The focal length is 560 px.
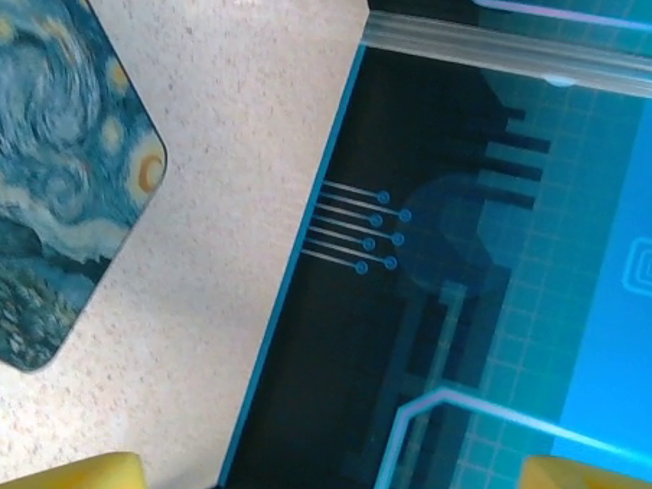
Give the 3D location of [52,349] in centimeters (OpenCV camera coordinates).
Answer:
(-12.3, 4.7, 24.9)

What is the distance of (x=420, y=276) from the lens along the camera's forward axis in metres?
0.813

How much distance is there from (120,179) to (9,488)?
20.9 cm

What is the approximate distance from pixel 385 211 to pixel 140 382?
47.2 centimetres

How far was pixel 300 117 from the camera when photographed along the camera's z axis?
68.5 centimetres

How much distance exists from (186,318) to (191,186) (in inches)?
5.23

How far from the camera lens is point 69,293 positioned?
0.824 ft

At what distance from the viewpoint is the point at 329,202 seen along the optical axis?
2.835 feet

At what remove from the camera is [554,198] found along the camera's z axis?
0.800 meters

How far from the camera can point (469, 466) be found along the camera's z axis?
2.438 ft

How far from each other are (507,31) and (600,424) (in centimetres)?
56.1

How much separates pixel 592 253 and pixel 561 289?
65 mm

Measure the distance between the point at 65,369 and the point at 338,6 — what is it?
54.3cm

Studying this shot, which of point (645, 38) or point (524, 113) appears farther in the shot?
point (524, 113)

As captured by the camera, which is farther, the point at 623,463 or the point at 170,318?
the point at 623,463

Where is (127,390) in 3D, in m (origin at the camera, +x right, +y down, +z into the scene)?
(-0.166, 0.122, 0.463)

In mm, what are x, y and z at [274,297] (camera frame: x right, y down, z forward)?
(-70, 74, 770)

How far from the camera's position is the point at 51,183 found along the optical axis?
22.4 cm

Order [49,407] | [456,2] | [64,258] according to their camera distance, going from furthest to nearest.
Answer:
[456,2], [49,407], [64,258]

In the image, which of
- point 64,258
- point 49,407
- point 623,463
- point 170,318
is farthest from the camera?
point 623,463

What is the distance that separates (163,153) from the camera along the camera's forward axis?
0.294 metres

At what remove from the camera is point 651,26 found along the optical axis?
0.726 metres

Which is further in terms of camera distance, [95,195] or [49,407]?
[49,407]
